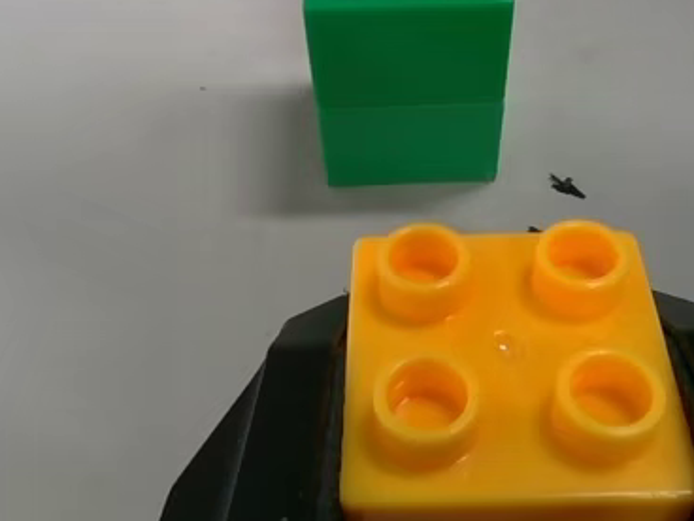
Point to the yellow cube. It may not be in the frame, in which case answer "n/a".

(512, 420)

